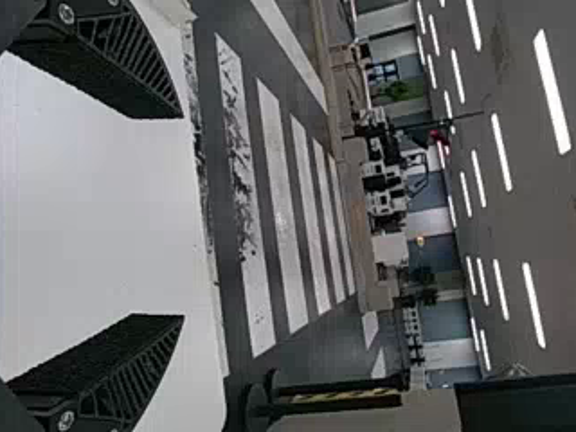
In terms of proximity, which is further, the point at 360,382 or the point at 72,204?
the point at 360,382

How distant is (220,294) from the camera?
7.440ft

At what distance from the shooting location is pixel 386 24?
14857 millimetres

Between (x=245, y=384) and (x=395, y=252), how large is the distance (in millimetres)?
6985

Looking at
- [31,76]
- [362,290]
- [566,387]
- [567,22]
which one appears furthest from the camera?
[362,290]

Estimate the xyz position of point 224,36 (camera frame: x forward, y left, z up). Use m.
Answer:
(2.957, 0.471, 1.340)

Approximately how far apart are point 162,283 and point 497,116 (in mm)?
6541

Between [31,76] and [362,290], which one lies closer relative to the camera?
[31,76]

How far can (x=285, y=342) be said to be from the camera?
308.5 centimetres

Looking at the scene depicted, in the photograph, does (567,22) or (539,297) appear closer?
(567,22)

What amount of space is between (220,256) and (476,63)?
6.424 m

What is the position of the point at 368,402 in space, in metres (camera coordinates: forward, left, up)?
(2.111, -0.442, -1.024)

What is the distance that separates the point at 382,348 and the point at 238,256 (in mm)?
6831

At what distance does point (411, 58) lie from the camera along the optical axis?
15.208 meters

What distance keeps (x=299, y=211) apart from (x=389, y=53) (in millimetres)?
13762

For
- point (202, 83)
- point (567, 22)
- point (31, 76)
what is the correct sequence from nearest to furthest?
point (31, 76), point (202, 83), point (567, 22)

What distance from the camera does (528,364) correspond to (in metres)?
6.501

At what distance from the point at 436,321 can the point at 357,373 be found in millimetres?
10201

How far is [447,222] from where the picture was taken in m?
14.721

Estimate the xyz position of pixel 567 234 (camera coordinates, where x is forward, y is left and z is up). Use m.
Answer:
(3.912, -2.991, -0.204)

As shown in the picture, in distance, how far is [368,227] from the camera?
307.56 inches

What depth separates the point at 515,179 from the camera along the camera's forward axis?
5.497m

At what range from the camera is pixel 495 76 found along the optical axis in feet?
18.400
